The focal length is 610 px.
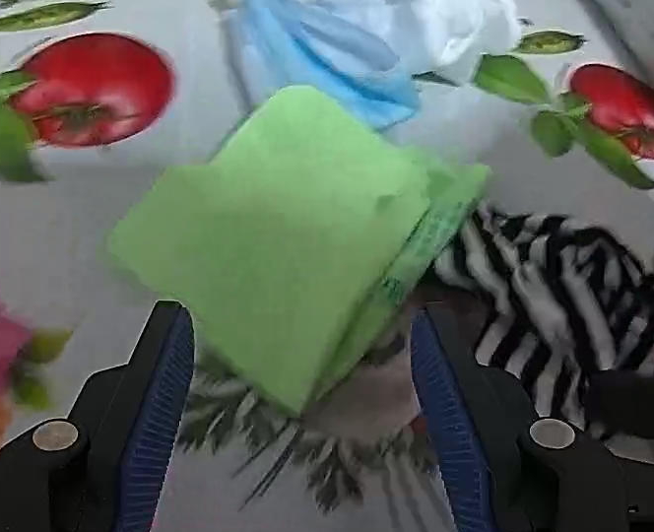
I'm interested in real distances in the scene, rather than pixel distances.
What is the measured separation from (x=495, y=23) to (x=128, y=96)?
0.149 metres

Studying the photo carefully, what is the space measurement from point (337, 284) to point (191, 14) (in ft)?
0.505

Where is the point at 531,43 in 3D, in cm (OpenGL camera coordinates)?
(10.5, 10.9, -28.0)

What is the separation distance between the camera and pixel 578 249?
16.5 cm

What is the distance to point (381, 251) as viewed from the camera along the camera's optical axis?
7.00 inches

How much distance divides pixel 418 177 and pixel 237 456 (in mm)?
103

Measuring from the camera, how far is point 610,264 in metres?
0.166

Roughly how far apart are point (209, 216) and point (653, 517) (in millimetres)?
149

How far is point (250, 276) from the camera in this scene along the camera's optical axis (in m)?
0.174

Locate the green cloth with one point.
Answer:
(292, 233)

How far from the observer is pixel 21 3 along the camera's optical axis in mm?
238

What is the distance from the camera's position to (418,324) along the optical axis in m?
0.120

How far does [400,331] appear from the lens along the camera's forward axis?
0.595 ft

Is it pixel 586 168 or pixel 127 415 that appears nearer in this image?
pixel 127 415

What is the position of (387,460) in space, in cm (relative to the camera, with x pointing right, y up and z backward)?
(1.7, -5.3, -15.9)

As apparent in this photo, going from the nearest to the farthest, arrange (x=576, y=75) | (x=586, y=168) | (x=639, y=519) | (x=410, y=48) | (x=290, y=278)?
(x=639, y=519) → (x=290, y=278) → (x=410, y=48) → (x=586, y=168) → (x=576, y=75)

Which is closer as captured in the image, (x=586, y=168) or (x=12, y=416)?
(x=12, y=416)

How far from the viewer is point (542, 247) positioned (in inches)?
6.56
